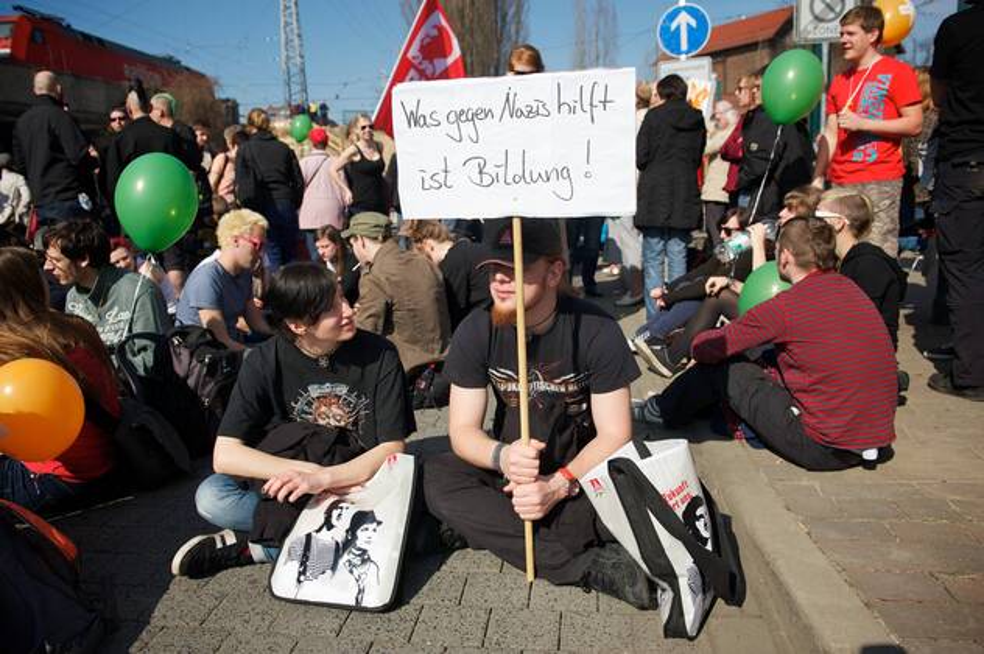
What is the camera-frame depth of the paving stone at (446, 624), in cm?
260.5
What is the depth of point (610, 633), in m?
2.527
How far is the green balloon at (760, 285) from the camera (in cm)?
429.7
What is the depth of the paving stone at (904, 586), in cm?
243.4
